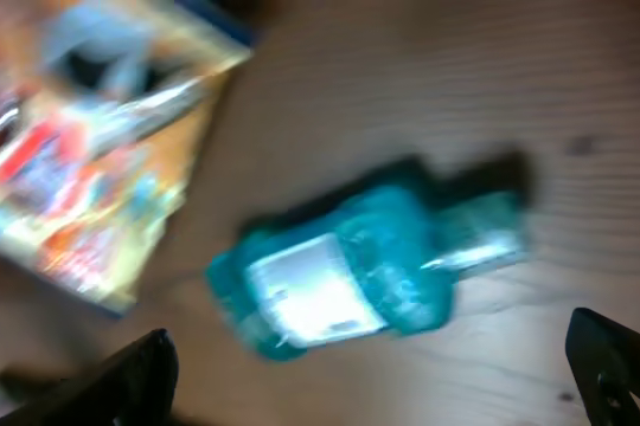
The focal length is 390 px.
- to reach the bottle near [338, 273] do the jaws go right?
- no
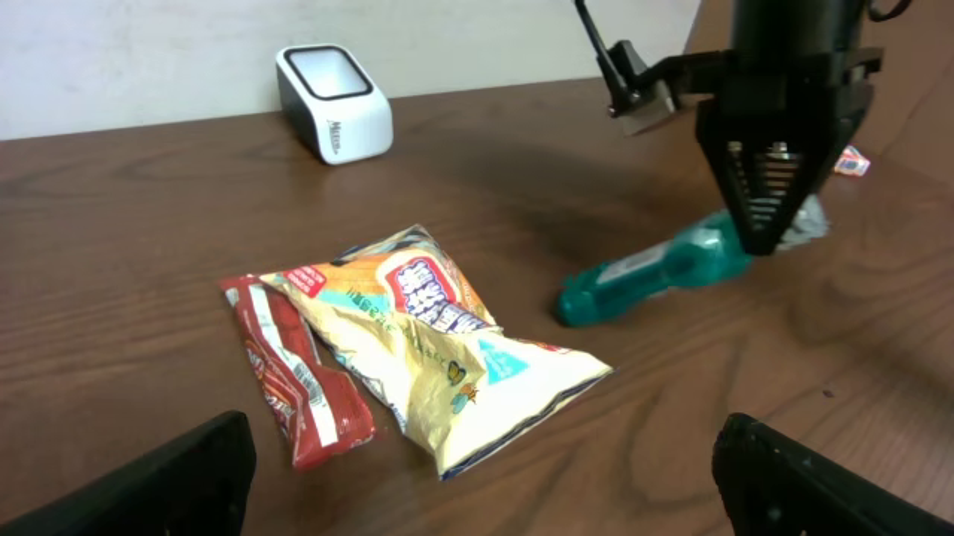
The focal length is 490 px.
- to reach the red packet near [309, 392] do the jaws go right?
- no
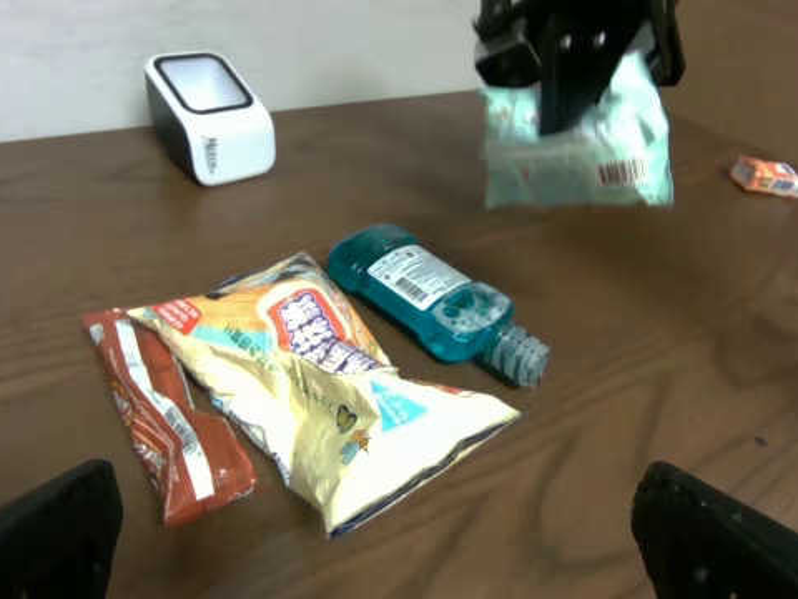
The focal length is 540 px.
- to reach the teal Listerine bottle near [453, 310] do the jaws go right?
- yes
